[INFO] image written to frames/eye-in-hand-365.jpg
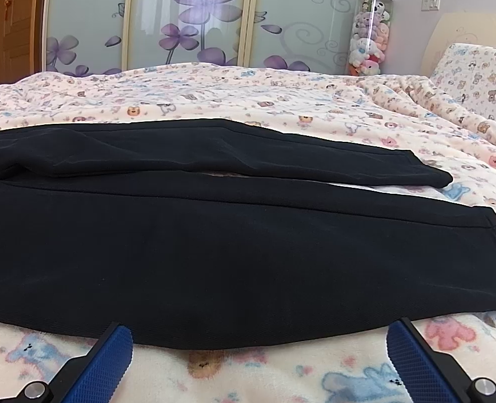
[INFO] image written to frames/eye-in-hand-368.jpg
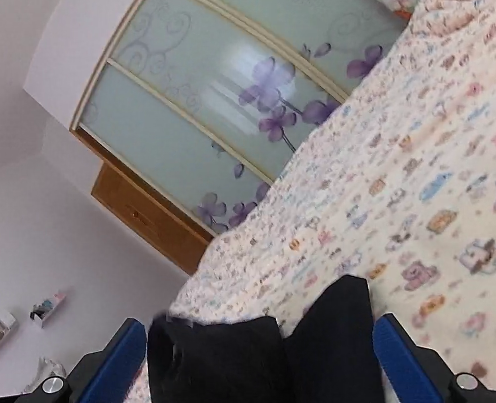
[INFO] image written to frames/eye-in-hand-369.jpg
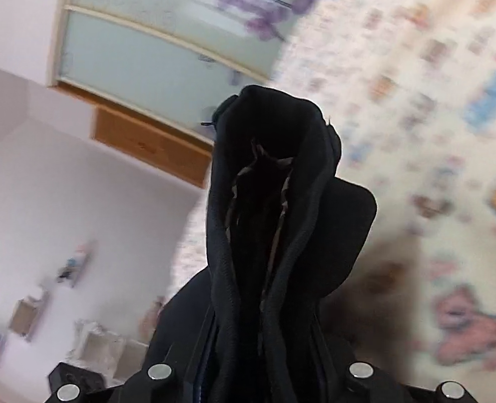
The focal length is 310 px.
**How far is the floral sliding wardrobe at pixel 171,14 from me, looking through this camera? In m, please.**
1.818

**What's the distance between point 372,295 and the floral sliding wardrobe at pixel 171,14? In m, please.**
2.236

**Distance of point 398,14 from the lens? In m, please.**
0.272

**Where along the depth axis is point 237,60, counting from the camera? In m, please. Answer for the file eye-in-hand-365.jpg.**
2.022

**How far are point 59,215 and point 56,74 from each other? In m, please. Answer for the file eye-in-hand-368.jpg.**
1.582

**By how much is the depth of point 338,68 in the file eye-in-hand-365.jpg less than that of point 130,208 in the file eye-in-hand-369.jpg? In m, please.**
1.062

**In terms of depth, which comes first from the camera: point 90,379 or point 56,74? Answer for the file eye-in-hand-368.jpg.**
point 90,379

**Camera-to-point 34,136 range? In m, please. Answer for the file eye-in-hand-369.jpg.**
3.102

